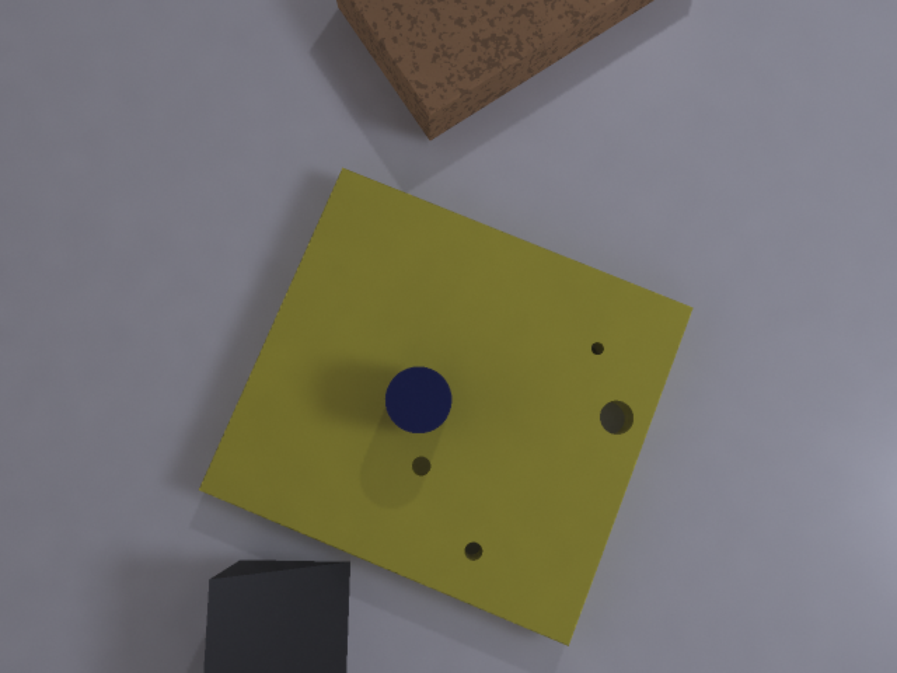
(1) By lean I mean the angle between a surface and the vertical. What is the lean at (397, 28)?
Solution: approx. 90°
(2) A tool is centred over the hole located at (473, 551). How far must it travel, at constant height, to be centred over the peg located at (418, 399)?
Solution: approx. 5.6 centimetres
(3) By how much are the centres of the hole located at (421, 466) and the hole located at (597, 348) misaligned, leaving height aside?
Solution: approx. 7.7 centimetres
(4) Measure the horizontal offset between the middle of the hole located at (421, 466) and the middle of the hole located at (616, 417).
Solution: approx. 7.3 centimetres
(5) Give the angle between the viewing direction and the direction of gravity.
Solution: approx. 8°
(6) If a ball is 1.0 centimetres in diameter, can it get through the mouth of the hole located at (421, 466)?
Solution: no
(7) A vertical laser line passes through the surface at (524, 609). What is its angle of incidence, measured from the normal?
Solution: approx. 0°
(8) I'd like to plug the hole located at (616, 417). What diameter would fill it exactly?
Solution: approx. 1.2 centimetres
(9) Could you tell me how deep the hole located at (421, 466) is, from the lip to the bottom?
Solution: approx. 0.6 centimetres
